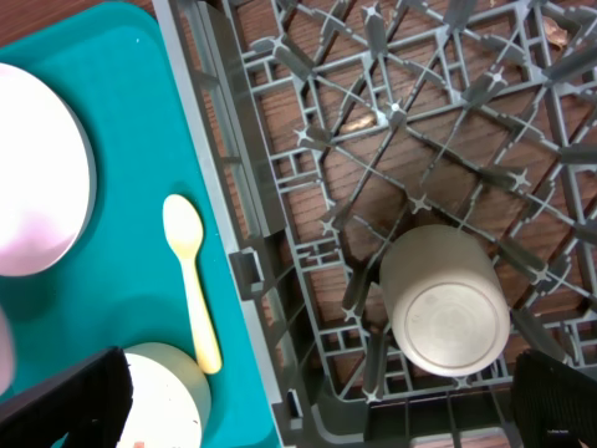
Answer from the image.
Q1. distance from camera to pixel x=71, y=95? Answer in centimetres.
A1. 36.0 cm

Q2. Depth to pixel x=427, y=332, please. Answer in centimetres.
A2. 19.6 cm

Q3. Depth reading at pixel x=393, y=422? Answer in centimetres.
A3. 28.9 cm

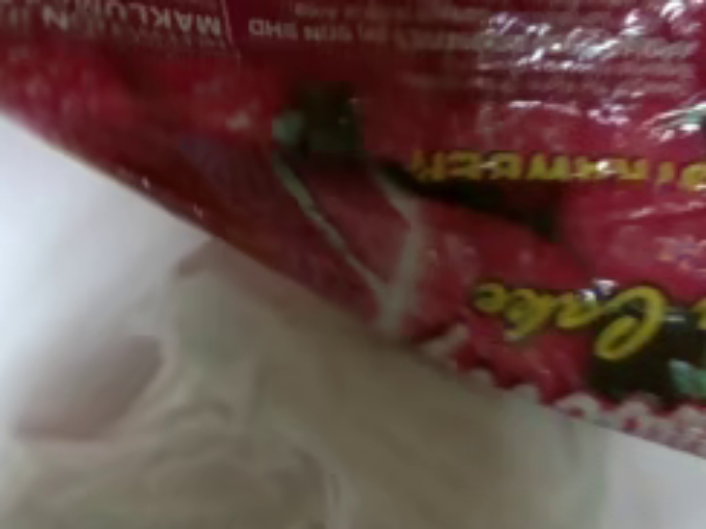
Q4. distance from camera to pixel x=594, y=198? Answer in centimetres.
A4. 7.9 cm

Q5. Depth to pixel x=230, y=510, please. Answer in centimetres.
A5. 9.7 cm

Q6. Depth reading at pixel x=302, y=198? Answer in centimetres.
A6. 8.4 cm

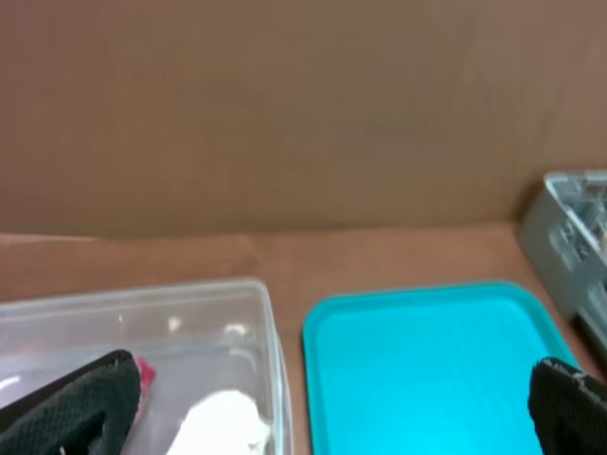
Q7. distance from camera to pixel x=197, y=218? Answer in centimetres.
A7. 59.7 cm

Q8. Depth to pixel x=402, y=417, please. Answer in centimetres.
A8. 41.8 cm

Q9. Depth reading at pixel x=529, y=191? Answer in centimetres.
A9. 59.1 cm

